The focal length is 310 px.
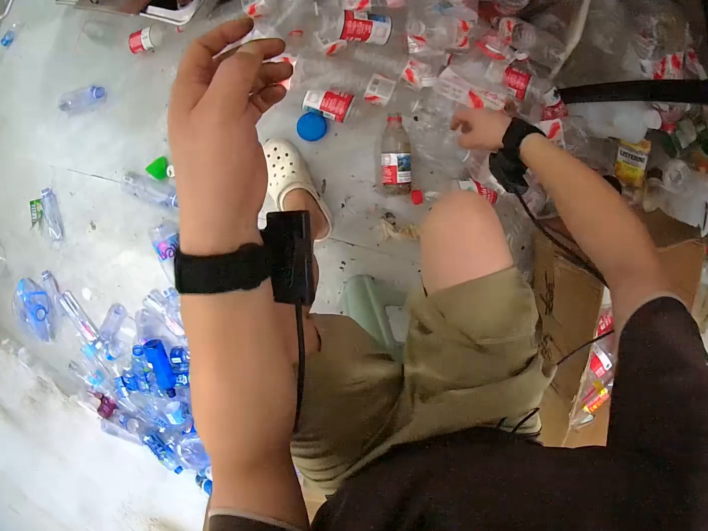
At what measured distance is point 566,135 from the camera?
0.474 metres

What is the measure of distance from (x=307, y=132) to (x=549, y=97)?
52.6 centimetres

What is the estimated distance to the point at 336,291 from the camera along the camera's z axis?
765 mm

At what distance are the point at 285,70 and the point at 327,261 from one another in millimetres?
564

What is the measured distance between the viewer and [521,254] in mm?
733

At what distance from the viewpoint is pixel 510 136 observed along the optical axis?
331mm

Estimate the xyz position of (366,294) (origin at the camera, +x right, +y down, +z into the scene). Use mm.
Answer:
(27, 66, 701)

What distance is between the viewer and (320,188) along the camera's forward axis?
0.664 metres

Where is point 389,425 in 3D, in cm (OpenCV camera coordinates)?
(4.4, 20.5, 35.8)

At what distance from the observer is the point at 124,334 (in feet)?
2.411

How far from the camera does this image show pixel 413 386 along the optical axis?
395 millimetres

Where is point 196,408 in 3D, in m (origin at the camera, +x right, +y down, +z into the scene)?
(-0.124, 0.111, 0.201)

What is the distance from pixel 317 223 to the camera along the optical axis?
0.624 m

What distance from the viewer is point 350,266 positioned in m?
0.734
